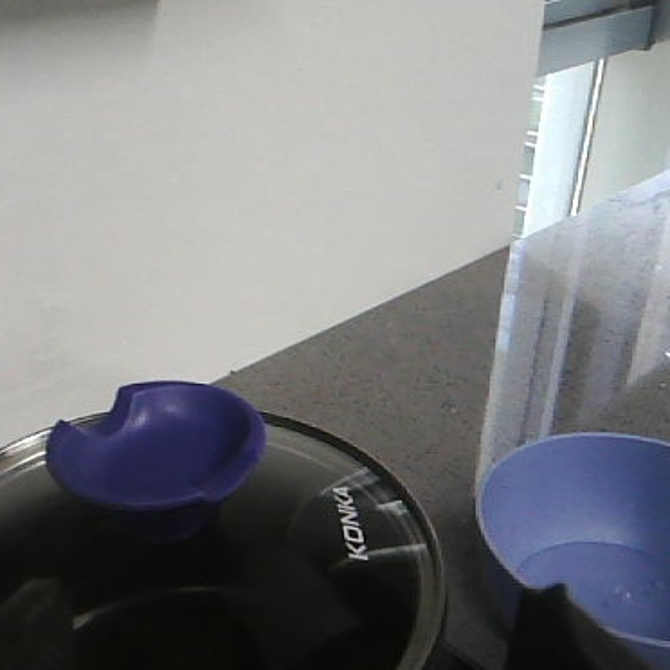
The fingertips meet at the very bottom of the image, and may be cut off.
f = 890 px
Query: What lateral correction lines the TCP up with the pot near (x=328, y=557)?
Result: right: 11 millimeters
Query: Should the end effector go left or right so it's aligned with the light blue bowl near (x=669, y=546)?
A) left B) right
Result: B)
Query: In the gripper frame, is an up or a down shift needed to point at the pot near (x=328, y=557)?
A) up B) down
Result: B)
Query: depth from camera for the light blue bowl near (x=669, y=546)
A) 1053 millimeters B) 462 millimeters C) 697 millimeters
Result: B)
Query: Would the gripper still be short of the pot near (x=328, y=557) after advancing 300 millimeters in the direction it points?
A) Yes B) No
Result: B)
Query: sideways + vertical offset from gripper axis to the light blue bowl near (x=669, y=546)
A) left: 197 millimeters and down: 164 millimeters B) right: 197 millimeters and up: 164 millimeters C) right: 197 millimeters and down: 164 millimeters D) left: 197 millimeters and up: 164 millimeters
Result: C)
